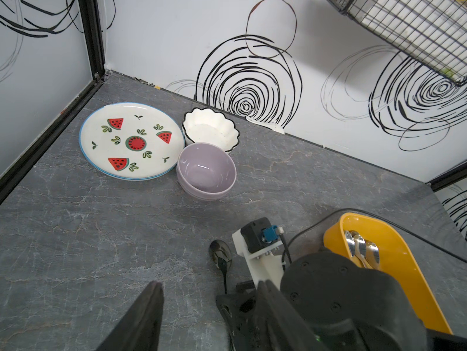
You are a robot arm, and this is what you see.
Laterally, the purple bowl at <206, 170> lies away from the gripper tips by 0.6 cm left.
The z-distance from the camera to the purple bowl at <206, 170> is 41.1 cm.
